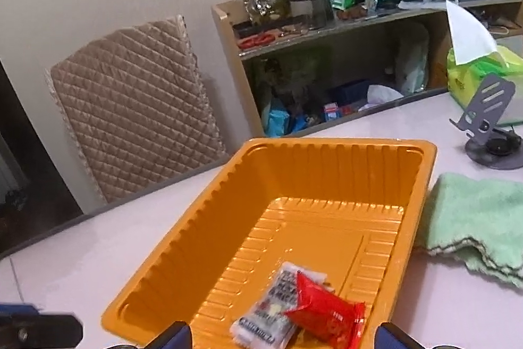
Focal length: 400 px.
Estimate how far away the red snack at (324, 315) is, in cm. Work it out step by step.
Physical span ≈ 3.4 cm
Opposite edges: (315, 336), (335, 295)
Span in the image = √((335 − 315)² + (336 − 295)²) = 46 px
Depth = focal length × physical span ÷ span in the image = 400 × 3.4 ÷ 46 = 29.6 cm
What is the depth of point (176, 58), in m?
0.981
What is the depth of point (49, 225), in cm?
221.5
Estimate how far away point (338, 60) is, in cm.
129.3
